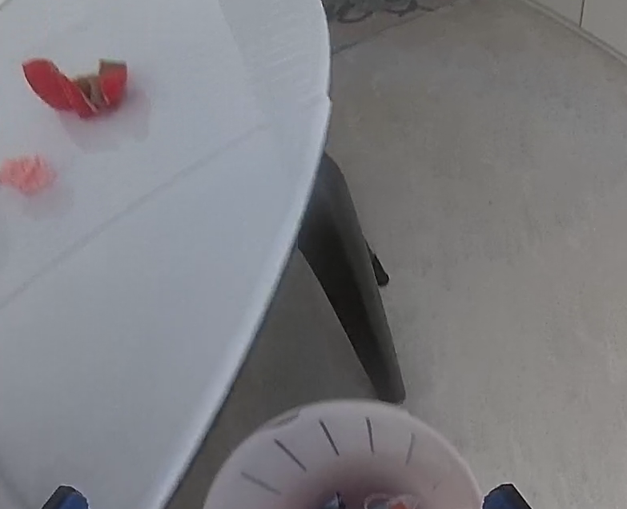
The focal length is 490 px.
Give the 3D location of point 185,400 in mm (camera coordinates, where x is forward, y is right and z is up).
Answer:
(211, -58, -65)

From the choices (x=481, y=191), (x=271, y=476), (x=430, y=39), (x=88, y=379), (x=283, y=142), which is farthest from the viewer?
(x=430, y=39)

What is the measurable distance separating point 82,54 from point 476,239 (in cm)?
87.8

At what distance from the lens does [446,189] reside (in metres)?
1.16

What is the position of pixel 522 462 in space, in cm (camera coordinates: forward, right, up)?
(79.2, 39.3, -36.3)

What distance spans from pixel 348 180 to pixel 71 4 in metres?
0.80

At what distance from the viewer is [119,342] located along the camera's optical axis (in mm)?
236

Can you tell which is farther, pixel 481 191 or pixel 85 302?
pixel 481 191

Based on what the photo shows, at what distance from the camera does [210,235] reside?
26.1 cm

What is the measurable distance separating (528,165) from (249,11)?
3.172 feet

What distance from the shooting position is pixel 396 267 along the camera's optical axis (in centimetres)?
106.2

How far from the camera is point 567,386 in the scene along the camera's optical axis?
852mm

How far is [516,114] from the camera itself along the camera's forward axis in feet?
4.14

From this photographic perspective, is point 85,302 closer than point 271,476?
Yes

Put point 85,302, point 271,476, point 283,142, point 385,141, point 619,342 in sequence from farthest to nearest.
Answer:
point 385,141 > point 619,342 > point 271,476 > point 283,142 > point 85,302

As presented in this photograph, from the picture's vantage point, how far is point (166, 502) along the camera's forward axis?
0.19 m

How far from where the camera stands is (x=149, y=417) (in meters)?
0.21

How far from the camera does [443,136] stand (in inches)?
49.42

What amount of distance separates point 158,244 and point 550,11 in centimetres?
178.6

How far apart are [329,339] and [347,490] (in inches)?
17.75

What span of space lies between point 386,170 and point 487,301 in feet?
1.39

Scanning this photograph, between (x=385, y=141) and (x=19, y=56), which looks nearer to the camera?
(x=19, y=56)

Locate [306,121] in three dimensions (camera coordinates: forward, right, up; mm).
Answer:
(295, -3, 82)
